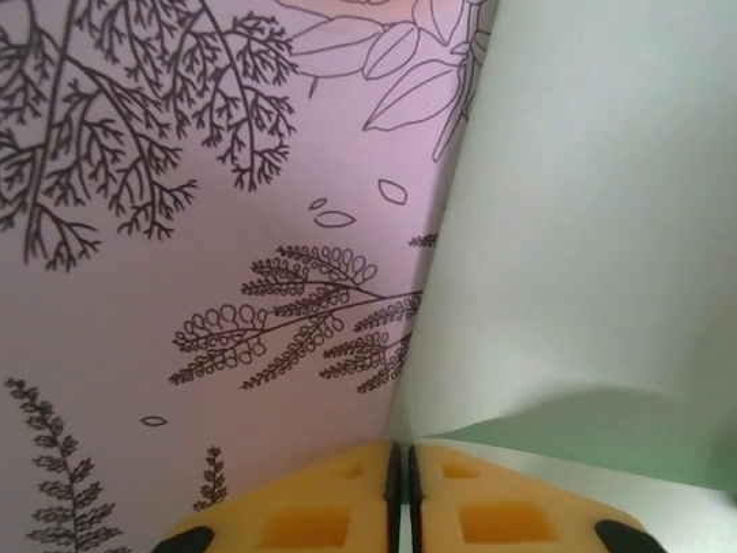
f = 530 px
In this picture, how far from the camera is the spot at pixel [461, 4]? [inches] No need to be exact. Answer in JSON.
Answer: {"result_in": 3}
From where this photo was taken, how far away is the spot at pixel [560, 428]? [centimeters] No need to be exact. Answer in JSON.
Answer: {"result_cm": 10}
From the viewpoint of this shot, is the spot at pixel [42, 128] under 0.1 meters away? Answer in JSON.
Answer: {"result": true}
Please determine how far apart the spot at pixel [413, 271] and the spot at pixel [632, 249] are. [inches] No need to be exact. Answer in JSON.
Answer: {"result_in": 2}
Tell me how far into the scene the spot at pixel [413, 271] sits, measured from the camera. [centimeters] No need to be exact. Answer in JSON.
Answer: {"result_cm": 9}
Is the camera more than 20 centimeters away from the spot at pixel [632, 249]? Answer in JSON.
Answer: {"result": false}
